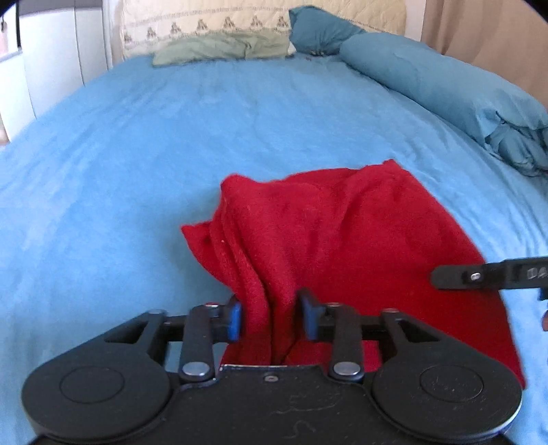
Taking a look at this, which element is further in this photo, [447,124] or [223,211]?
[447,124]

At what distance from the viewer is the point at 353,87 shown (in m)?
0.618

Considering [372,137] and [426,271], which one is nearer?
[426,271]

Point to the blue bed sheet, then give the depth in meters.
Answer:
[137,153], 0.305 meters

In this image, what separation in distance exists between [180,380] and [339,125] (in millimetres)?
441

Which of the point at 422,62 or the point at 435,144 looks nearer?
the point at 435,144

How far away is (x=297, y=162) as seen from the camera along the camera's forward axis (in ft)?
0.981

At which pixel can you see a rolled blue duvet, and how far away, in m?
[445, 89], 0.451 m

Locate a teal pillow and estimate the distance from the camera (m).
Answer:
(319, 31), 1.043 m

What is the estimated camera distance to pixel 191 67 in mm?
764

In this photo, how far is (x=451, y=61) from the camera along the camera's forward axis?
0.436 meters

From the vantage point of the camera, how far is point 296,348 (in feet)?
0.450

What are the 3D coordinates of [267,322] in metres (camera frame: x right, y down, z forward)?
(-0.003, 0.045, 0.133)

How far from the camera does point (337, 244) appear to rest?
18.2 centimetres

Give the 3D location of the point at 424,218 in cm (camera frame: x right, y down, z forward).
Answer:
(13.3, -1.9, 19.5)

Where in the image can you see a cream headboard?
(239, 16)

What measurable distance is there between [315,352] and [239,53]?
118.7 cm

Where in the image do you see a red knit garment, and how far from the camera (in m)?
(324,232), 0.182 m

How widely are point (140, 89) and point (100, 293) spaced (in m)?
0.663

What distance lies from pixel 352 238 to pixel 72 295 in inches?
9.12

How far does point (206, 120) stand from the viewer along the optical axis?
0.385 m

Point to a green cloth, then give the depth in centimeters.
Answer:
[219,48], 87.8 centimeters

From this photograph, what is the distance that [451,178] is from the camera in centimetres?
31.8
